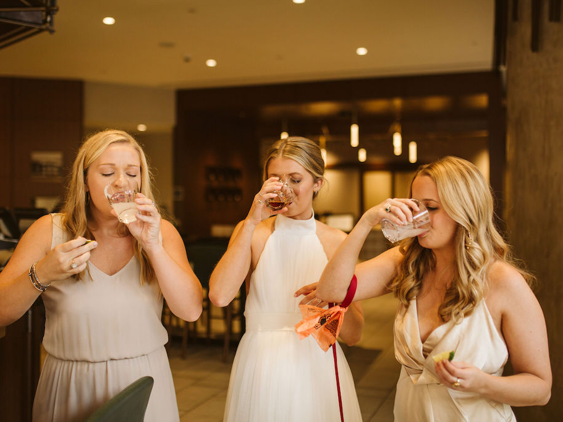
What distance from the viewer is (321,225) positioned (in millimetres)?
2137

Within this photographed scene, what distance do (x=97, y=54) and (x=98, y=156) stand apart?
7.18 metres

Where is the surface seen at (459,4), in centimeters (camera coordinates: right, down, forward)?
(209, -243, 600)

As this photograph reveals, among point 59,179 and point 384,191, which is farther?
point 384,191

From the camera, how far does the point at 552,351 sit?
2.88 meters

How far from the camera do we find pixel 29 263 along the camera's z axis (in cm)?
165

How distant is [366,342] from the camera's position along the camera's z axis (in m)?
5.69

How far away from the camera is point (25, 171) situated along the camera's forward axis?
31.2ft

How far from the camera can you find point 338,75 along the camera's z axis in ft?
31.2

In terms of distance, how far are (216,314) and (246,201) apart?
192 inches

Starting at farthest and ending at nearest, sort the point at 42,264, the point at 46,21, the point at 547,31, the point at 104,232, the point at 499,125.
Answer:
the point at 499,125 → the point at 46,21 → the point at 547,31 → the point at 104,232 → the point at 42,264

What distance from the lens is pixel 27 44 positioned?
292 inches

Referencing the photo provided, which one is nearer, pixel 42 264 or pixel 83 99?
pixel 42 264

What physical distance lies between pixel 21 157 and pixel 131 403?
954 centimetres

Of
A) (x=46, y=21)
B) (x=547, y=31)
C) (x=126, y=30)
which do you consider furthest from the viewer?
(x=126, y=30)

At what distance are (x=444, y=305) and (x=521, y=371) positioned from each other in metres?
0.28

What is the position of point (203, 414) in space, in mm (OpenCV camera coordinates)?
(-577, 1507, 3778)

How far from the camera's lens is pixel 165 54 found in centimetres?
813

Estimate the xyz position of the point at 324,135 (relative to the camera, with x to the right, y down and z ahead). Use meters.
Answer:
(0.97, -1.70, 11.38)

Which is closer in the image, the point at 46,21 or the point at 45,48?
the point at 46,21

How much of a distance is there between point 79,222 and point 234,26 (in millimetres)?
5639

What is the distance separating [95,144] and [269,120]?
10.0m

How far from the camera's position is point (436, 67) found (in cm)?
890
